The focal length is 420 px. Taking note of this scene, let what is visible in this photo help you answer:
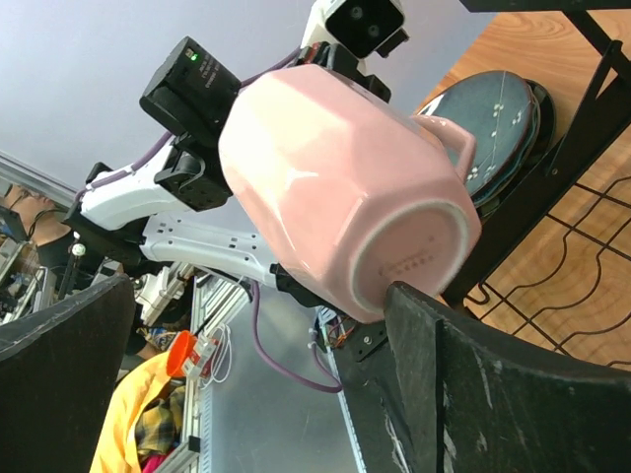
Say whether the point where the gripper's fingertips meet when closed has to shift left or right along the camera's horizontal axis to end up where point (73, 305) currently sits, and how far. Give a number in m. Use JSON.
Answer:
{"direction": "left", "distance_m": 0.043}

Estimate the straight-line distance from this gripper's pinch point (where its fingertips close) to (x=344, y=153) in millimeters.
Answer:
54

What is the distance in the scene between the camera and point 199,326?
112.9 cm

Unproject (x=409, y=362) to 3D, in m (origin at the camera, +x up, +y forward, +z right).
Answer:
(-0.035, 0.122, 0.026)

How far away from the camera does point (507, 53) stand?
0.63 meters

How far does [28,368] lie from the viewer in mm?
81

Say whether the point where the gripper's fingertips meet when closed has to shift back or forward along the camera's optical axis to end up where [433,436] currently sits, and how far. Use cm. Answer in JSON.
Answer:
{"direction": "back", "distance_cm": 4.3}

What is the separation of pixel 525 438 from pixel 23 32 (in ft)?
2.71

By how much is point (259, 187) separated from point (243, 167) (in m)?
0.02

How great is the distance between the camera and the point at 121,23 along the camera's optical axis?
0.65 meters

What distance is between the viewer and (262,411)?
0.70m

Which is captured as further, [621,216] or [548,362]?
[621,216]

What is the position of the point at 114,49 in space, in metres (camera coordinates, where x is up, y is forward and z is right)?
(0.309, 0.664, -0.331)

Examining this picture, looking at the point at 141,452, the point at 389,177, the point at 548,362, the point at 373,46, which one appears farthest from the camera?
the point at 141,452

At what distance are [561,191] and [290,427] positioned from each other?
0.47 metres

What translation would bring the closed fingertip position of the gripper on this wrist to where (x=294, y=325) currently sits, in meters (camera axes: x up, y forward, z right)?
(-0.140, 0.601, -0.018)

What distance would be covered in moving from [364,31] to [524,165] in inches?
10.80

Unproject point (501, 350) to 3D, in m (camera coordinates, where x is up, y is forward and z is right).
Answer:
(-0.022, 0.085, 0.036)

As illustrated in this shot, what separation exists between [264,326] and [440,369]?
75.7cm

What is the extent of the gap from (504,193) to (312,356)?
365mm

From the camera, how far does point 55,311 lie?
0.10 m

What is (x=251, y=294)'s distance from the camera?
93.2 centimetres

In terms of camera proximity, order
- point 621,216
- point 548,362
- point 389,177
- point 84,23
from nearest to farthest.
point 548,362 < point 389,177 < point 621,216 < point 84,23

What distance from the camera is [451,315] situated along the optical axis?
0.11 meters

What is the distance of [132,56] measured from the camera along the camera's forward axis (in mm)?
676

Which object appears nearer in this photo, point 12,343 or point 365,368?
point 12,343
